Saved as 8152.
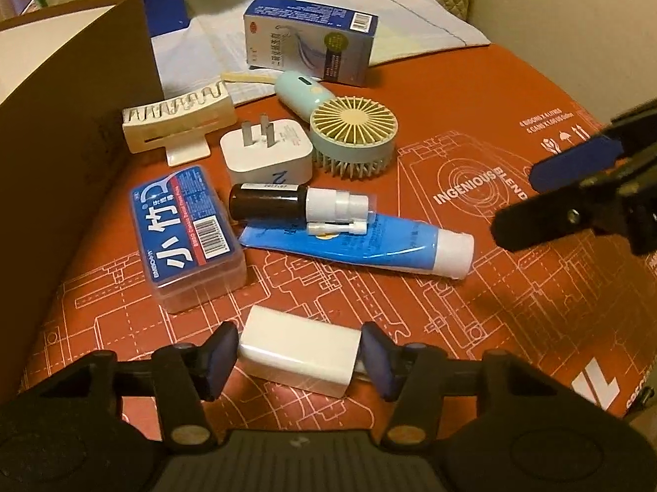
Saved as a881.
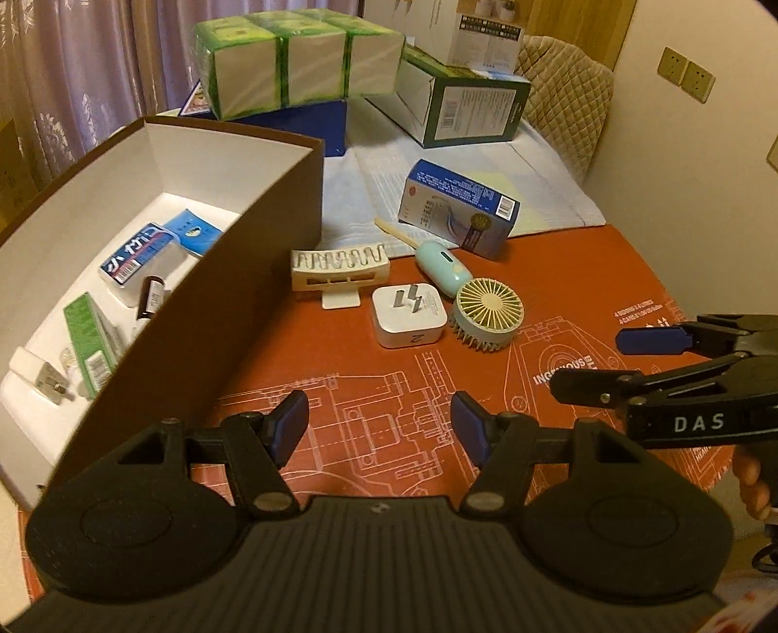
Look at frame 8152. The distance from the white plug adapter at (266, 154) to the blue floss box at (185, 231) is 76 mm.
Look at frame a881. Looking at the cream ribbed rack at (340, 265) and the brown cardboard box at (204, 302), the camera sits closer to the brown cardboard box.
